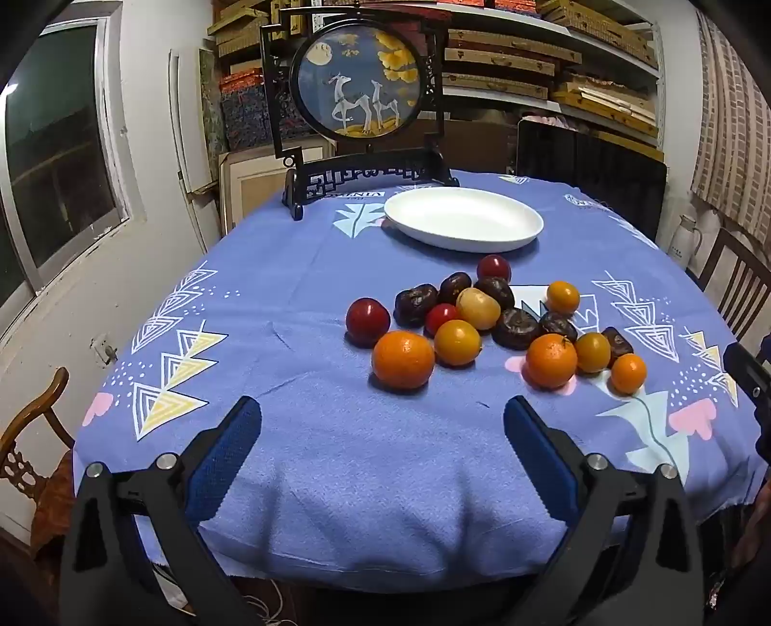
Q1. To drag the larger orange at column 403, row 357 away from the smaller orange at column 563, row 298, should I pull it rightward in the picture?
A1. No.

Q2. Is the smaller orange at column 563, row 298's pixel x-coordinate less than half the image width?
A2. No.

